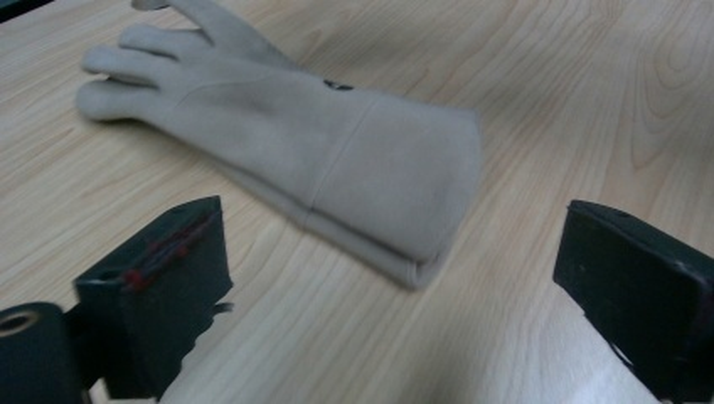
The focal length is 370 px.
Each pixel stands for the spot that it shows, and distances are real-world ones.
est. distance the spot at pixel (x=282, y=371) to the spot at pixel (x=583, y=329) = 114 mm
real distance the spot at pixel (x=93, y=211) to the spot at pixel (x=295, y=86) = 121 mm
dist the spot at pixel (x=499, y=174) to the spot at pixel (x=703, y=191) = 92 mm
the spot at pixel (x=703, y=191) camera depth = 170 mm
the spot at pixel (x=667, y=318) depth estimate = 64 mm
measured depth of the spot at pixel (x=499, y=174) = 184 mm
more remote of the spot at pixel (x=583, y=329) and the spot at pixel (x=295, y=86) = the spot at pixel (x=295, y=86)
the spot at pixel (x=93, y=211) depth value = 185 mm
